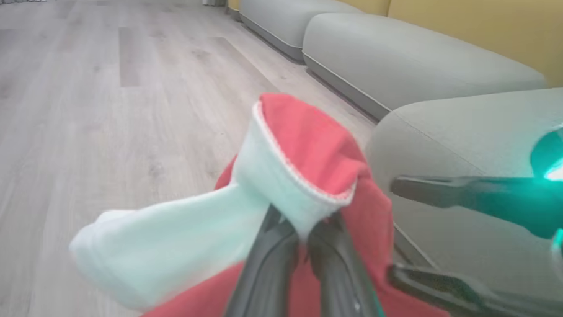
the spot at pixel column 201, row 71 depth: 179.4 centimeters
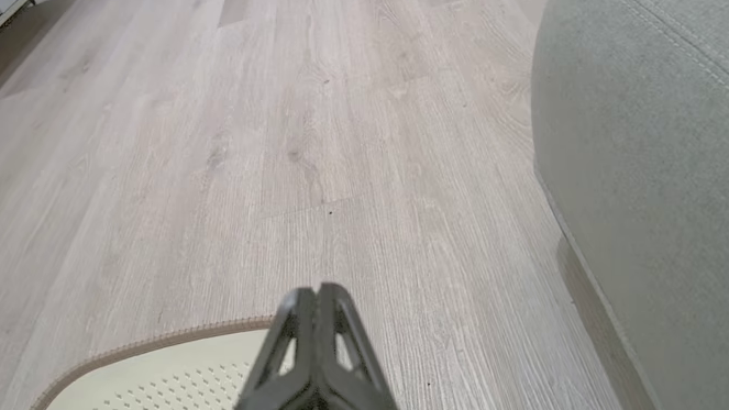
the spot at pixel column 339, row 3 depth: 151.0 centimeters
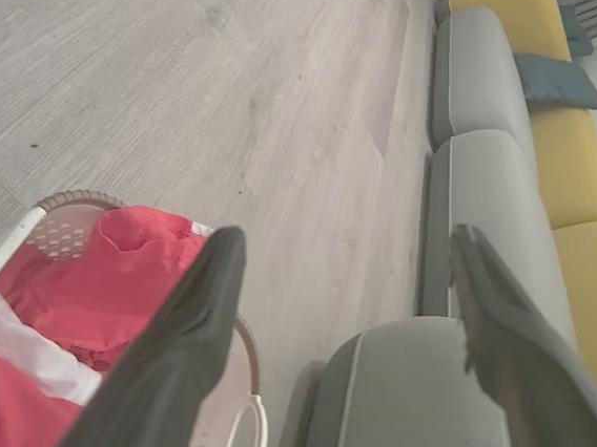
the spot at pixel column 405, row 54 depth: 212.8 centimeters
